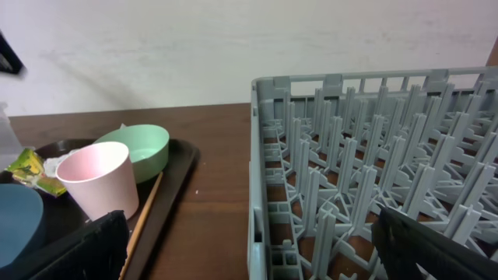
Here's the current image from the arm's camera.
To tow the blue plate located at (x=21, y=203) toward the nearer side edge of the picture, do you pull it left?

yes

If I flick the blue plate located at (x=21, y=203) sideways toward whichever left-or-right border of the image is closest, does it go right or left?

left

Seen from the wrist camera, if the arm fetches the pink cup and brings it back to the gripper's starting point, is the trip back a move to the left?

no

